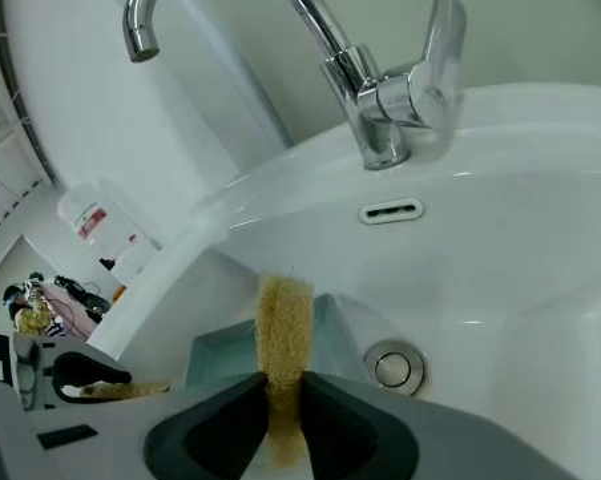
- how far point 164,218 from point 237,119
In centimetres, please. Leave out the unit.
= 53.4
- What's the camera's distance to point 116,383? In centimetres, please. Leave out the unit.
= 14.5
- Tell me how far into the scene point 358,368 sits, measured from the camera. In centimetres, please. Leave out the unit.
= 15.6
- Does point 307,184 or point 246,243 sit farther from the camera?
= point 246,243
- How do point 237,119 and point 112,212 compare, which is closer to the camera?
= point 237,119
